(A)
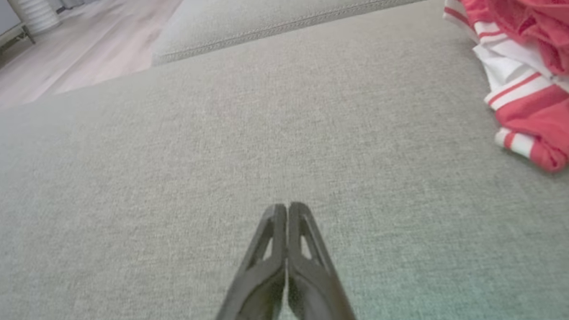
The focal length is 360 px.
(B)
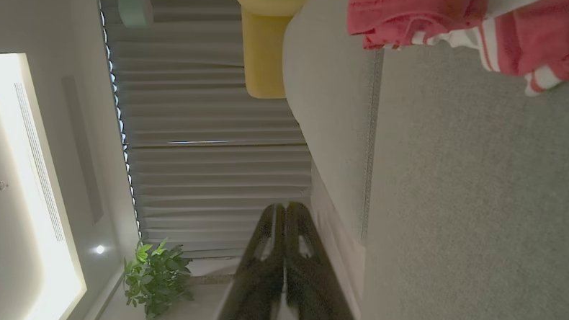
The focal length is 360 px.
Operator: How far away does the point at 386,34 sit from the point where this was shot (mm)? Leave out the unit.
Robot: 192
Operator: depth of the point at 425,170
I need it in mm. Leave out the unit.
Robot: 258
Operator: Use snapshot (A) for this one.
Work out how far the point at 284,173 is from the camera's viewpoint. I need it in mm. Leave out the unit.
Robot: 190
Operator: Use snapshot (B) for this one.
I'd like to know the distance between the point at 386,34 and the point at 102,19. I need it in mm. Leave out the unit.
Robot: 3643
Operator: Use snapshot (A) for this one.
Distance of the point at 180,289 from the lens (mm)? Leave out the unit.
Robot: 153
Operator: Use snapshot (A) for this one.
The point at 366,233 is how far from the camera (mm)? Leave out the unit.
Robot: 152
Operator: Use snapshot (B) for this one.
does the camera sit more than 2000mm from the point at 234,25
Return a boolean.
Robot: True
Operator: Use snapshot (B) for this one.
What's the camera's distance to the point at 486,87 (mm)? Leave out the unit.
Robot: 192
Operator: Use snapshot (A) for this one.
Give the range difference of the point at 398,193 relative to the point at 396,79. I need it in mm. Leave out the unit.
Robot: -75
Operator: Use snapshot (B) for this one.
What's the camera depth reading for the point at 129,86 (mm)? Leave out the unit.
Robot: 3420
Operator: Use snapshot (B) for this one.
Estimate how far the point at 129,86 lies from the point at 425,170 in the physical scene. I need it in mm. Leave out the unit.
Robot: 3601
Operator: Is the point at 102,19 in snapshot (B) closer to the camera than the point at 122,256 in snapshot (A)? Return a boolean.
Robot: False
